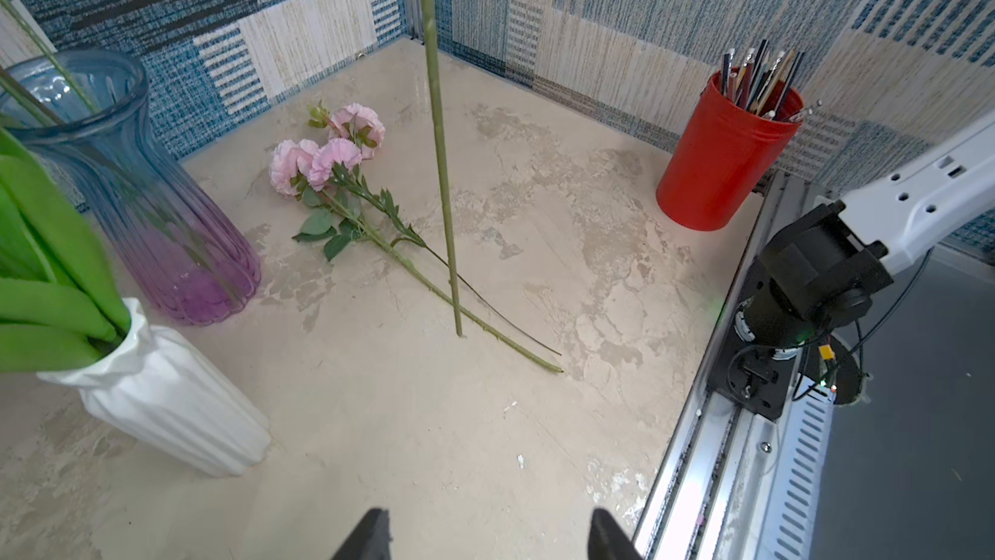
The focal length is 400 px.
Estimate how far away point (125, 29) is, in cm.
49.0
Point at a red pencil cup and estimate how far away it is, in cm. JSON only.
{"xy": [732, 144], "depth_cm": 45.5}
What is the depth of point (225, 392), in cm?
29.8
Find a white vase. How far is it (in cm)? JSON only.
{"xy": [158, 391], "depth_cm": 23.8}
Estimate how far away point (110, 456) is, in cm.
35.6
